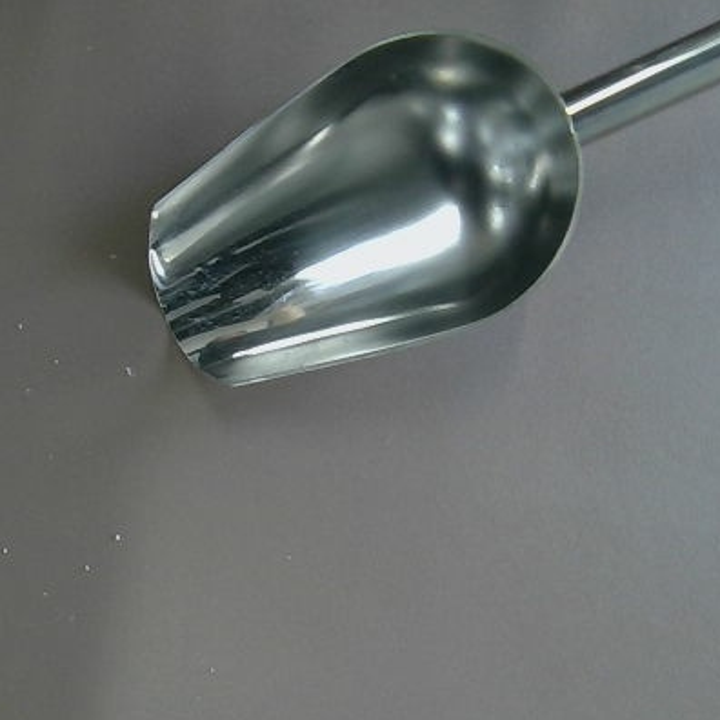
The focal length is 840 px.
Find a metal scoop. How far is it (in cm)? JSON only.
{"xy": [397, 206], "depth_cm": 28.7}
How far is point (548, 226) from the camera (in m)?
0.274
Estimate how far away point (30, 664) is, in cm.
32.1
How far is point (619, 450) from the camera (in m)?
0.316
